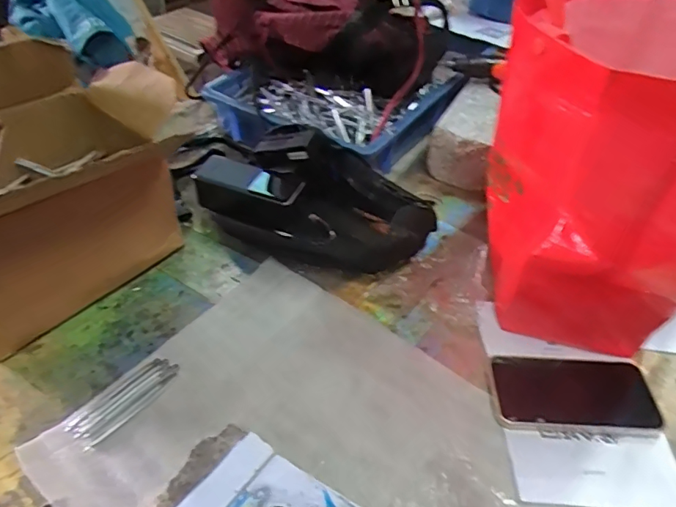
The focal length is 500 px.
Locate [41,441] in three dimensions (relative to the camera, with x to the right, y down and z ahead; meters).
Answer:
(-0.239, 0.152, 0.405)

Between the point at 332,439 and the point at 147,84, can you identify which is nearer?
the point at 332,439

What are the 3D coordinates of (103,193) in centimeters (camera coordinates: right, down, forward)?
(-20.2, -5.1, 43.1)

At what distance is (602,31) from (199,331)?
482mm

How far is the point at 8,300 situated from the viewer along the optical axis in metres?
0.437

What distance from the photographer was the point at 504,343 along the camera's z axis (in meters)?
0.502

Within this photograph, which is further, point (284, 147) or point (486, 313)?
point (284, 147)

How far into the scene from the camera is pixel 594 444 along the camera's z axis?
0.430 meters

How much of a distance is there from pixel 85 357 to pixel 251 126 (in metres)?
0.377

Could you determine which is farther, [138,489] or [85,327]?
[85,327]

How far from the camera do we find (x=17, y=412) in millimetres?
433

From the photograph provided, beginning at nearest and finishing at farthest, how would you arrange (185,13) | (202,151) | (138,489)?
1. (138,489)
2. (202,151)
3. (185,13)

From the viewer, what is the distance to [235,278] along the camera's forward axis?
55.4cm

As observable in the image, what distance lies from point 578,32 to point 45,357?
1.945 feet

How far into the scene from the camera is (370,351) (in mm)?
489

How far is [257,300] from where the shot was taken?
1.718 feet

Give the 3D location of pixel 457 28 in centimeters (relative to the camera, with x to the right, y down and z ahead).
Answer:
(19.8, -37.3, 83.3)

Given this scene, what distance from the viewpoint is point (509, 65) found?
16.44 inches

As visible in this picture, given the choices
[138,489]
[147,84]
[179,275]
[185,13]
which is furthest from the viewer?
[185,13]

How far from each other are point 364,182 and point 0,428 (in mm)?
429

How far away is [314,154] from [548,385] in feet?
1.158

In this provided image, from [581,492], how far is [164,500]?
1.049ft

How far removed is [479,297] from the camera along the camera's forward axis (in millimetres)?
528
